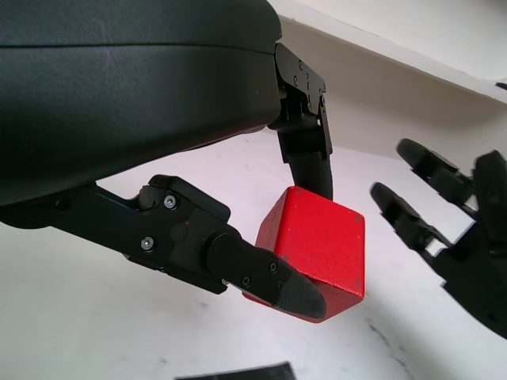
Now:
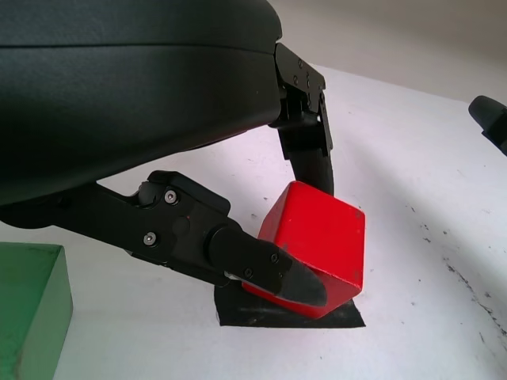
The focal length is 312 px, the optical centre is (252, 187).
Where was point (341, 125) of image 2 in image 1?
[275, 191]
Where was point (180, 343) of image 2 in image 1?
out of view
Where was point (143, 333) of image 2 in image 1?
out of view
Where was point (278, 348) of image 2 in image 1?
out of view
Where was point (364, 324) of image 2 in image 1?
out of view
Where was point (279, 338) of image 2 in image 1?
out of view
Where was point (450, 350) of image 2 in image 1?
out of view
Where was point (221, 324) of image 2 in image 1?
out of view
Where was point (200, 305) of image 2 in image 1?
out of view
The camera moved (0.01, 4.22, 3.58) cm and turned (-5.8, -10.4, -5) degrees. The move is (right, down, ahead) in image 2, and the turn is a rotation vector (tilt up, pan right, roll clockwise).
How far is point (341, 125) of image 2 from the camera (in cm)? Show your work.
Match in image 1: (275, 191)
Lens distortion: small
With the camera's turn undone = (275, 191) rotated by (5.8, 10.4, 5) degrees = (334, 164)
Parallax in y = 164 − 125 = 39 px
Pixels from centre = 164 − 187 = -23 px
Depth = (focal length × move down − pixels from centre × move ahead) / parallax = (312 × 4.22 − (-23) × 3.58) / 39 = (1316.64 − (-82.34)) / 39 = 1398.98 / 39 = 35.9 cm
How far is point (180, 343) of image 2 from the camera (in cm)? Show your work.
Match in image 1: out of view, so can't triangulate
Depth by eye ≈ 13.5 cm
